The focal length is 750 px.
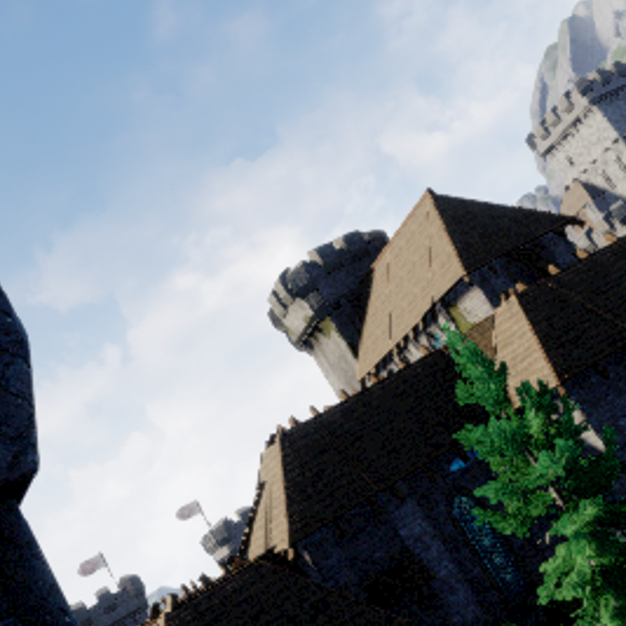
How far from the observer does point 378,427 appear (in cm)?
2513

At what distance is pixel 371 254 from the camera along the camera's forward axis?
51.4m

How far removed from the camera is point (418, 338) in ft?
134

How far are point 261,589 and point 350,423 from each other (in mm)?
7265

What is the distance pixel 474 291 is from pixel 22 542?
109ft

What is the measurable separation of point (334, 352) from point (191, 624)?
1281 inches

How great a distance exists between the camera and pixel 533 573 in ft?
78.2

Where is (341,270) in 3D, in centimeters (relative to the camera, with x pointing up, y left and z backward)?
(261, -176, -5026)

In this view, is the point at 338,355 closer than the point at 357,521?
No

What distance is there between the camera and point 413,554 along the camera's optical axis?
22.9 meters

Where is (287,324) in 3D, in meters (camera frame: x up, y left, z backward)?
(-1.03, 1.96, -54.08)

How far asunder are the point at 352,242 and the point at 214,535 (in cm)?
3556

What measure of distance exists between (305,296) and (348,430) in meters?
24.7

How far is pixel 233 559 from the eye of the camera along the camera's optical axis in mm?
21044

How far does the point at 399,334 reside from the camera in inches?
1640

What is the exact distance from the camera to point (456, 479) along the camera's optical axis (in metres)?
24.4

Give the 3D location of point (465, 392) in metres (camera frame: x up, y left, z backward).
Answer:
(-2.03, -3.72, -18.64)

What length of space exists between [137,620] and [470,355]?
186 ft

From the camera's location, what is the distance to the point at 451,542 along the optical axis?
23541 millimetres
